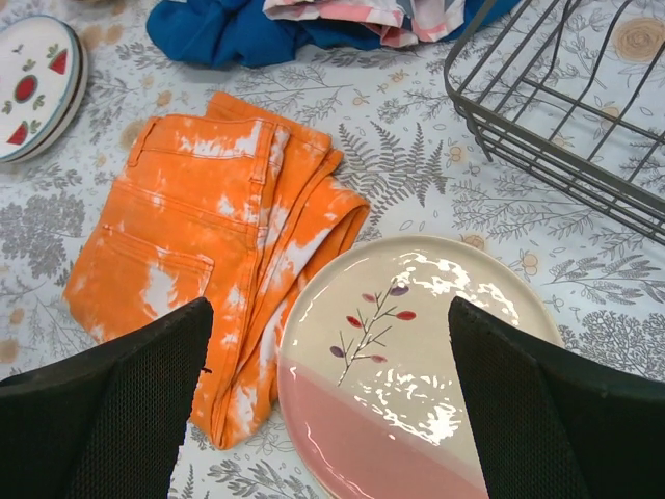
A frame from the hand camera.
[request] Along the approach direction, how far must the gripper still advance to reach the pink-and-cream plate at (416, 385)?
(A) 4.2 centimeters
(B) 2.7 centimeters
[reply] (A)
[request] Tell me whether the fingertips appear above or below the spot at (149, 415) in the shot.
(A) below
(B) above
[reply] (B)
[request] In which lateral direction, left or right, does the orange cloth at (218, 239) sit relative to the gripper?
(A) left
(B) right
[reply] (A)
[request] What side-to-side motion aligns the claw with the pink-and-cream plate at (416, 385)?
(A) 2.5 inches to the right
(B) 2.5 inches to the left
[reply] (A)
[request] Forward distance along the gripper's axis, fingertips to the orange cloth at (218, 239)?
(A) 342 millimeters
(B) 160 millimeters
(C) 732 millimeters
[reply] (B)
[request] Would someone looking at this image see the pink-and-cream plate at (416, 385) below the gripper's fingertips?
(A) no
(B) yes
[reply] (B)
